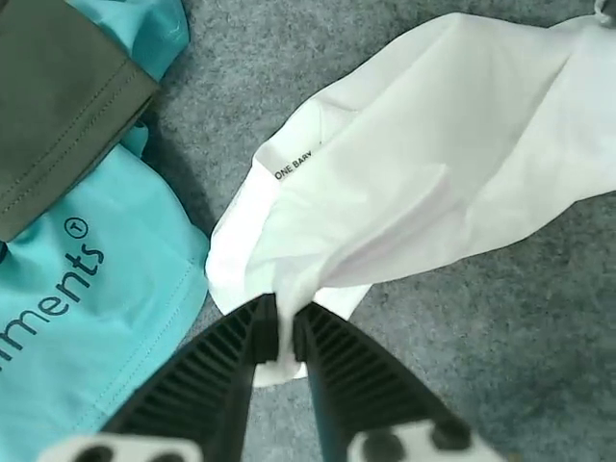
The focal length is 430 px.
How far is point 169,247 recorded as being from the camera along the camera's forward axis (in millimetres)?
225

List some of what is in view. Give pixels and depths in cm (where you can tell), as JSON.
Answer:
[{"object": "teal shirt", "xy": [88, 289], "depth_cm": 21.5}, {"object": "dark green shirt", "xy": [57, 95], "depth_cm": 19.4}, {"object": "white shirt", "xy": [433, 164]}]

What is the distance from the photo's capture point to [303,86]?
0.770 ft

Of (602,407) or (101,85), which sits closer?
(101,85)

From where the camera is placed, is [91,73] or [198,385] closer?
[198,385]

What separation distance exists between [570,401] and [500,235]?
0.343 feet

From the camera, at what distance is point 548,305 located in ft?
0.732

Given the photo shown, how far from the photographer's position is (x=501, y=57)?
184 millimetres

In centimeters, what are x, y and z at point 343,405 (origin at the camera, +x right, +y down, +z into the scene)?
(0.8, 3.5, 8.9)

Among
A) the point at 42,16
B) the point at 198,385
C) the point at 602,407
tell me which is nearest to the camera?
the point at 198,385

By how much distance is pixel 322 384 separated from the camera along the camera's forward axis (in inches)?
3.81

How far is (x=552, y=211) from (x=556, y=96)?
1.96 inches

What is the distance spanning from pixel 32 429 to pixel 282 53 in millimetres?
221

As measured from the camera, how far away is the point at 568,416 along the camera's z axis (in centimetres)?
22.7

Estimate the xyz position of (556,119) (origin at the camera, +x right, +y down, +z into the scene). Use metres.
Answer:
(0.107, -0.048, 0.186)

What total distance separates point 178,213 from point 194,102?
66 millimetres

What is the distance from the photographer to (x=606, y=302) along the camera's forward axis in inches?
8.60

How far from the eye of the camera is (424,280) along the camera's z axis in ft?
0.762
